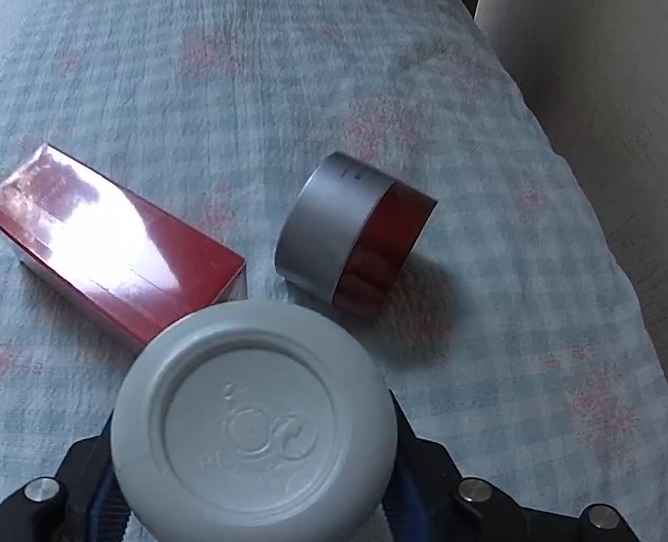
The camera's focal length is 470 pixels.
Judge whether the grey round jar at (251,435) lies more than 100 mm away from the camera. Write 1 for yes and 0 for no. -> 0
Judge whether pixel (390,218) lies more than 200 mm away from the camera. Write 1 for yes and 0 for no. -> 0
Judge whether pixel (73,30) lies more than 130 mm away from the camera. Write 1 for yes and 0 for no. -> 1
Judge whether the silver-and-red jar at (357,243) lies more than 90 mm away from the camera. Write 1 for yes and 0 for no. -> 1
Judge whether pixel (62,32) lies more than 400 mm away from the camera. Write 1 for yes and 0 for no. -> 0
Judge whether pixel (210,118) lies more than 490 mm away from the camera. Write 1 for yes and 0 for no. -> 0
